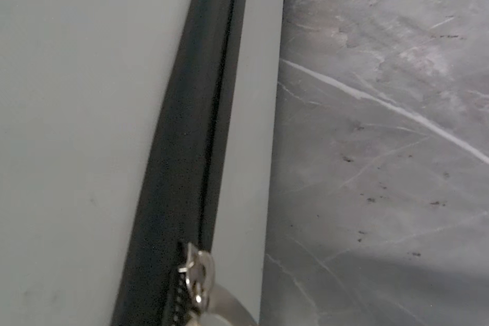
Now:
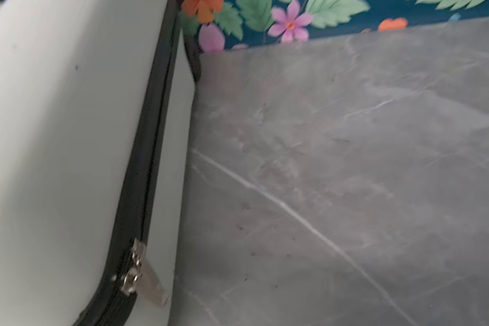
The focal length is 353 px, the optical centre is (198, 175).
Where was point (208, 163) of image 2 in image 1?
[291, 68]
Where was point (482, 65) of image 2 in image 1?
out of view
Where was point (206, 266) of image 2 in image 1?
[293, 218]
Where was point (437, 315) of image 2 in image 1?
out of view
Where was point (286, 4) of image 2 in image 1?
out of view
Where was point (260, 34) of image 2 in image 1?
out of view
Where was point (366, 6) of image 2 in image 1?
out of view
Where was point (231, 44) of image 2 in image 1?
out of view
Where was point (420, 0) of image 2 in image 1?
out of view
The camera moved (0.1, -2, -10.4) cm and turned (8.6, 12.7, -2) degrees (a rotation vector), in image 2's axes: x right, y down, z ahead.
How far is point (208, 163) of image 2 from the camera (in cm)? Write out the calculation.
Match in image 1: (291, 68)
Lens distortion: small, but non-square pixels can throw off triangulation
Estimated depth ≈ 38.7 cm
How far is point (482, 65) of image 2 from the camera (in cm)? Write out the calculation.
Match in image 1: out of view, so can't triangulate
Estimated depth ≈ 35.6 cm
